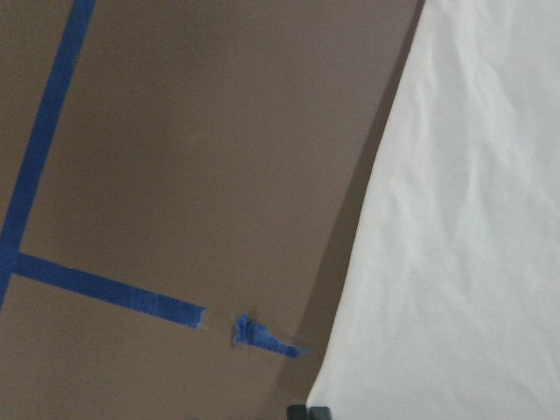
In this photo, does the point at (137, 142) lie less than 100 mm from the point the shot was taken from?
No.
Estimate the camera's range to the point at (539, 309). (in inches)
Roughly 7.1 in.
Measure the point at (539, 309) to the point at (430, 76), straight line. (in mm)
Roughly 115 mm.
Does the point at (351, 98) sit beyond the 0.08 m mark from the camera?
Yes.
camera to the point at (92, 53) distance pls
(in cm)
Roughly 18.5 cm.
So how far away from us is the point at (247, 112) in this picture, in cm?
Roughly 18.4 cm.
